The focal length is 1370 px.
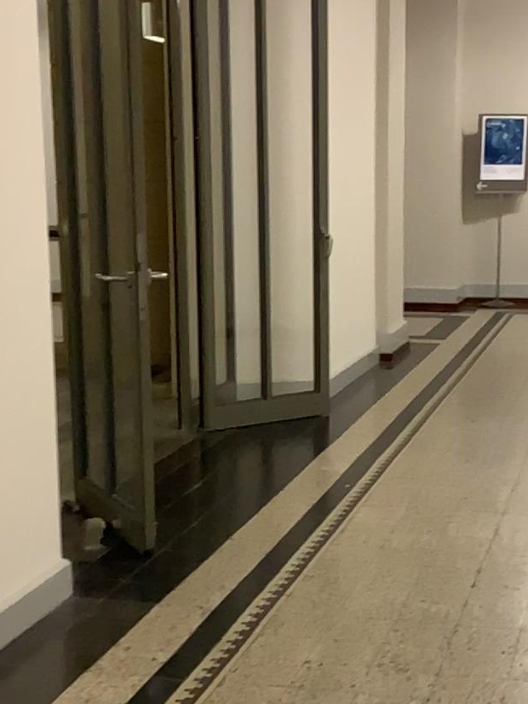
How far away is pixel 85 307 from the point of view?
4.63 m

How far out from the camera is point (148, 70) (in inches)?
196

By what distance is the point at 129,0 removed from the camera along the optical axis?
4.80 m

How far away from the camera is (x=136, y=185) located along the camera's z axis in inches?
193

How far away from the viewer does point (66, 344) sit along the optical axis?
461cm

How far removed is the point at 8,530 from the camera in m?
4.34

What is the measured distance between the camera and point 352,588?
15.0 ft

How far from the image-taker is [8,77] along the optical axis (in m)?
4.25

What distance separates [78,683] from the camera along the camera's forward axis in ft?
12.5
